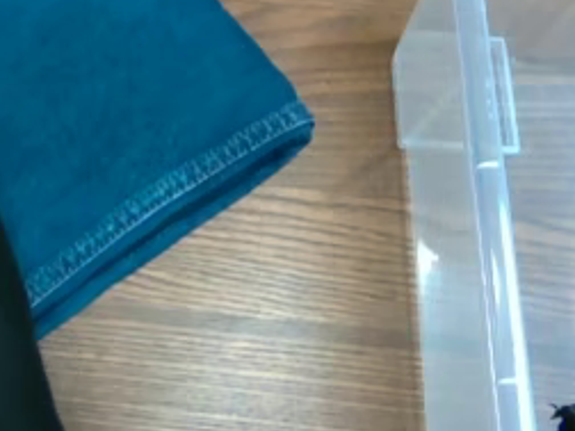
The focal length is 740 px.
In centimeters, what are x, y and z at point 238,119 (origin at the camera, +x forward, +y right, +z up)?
(36.2, -2.5, 4.7)

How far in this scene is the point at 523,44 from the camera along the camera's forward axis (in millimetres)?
459

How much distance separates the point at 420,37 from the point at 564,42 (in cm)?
11.2

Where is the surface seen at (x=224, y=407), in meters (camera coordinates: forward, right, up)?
(0.378, -0.032, -0.096)

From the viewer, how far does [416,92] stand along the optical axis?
40.9 centimetres

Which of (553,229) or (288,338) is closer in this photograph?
(288,338)

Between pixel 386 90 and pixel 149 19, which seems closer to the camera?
pixel 149 19

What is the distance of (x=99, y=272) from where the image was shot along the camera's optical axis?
0.360 m

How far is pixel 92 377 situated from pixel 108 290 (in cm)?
4.4

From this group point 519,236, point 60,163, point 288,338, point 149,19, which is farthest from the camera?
point 519,236

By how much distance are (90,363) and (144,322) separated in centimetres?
3.4

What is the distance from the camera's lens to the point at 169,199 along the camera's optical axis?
1.141ft

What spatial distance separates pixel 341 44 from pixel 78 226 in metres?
0.206

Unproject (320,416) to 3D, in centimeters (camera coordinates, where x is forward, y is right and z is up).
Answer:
(38.7, 1.5, -10.1)

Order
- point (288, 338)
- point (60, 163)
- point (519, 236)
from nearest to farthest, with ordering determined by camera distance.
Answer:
point (60, 163) < point (288, 338) < point (519, 236)

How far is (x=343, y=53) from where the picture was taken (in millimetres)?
453

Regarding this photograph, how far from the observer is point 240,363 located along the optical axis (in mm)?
386

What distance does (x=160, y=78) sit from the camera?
1.177ft

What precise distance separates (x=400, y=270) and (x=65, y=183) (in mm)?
188

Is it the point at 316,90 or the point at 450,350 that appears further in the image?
the point at 316,90

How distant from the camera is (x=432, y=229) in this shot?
39.8 centimetres

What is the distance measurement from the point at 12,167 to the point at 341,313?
186mm

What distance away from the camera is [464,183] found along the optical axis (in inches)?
12.71
